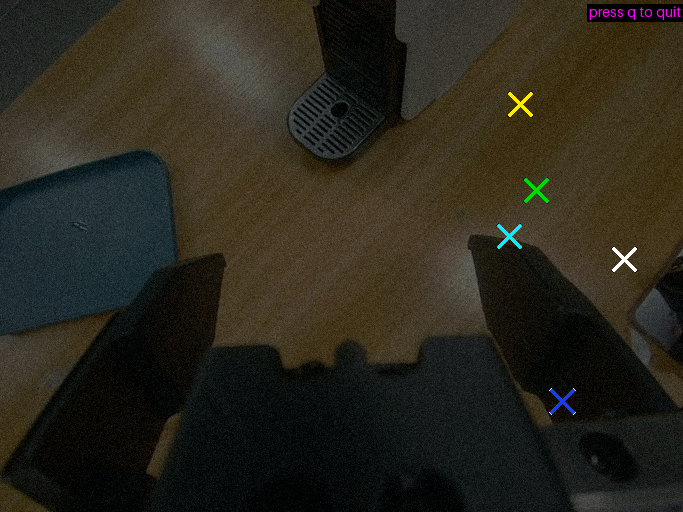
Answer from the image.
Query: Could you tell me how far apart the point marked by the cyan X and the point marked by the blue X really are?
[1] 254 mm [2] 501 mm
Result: 1
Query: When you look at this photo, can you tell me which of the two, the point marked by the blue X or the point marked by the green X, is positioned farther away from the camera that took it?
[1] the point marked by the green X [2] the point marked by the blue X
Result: 1
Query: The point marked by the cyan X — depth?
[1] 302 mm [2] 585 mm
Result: 1
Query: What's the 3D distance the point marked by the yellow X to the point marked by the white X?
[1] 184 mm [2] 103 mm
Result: 1
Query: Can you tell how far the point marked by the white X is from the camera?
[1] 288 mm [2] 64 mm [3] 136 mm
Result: 1
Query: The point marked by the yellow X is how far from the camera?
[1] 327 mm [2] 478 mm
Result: 1
